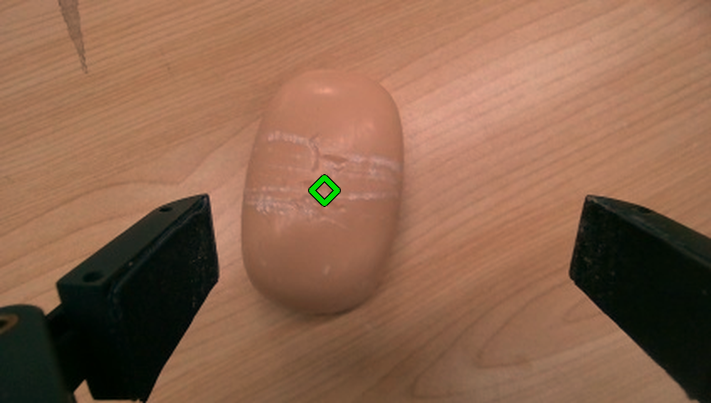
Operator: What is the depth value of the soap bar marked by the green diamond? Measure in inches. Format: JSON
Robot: {"estimate_in": 5.0}
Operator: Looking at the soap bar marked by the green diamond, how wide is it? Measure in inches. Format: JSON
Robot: {"estimate_in": 2.2}
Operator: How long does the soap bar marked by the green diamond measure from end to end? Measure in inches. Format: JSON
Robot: {"estimate_in": 3.6}
